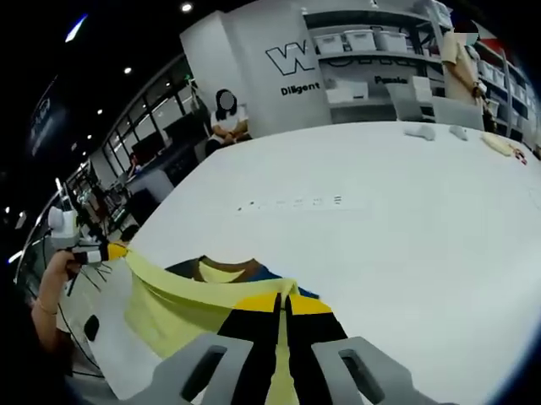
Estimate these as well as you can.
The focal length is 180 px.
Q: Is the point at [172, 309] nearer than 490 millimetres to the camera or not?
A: yep
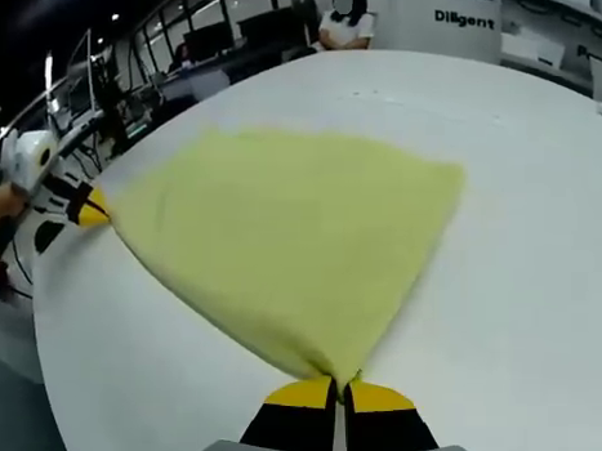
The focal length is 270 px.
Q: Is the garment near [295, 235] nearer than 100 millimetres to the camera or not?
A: nope
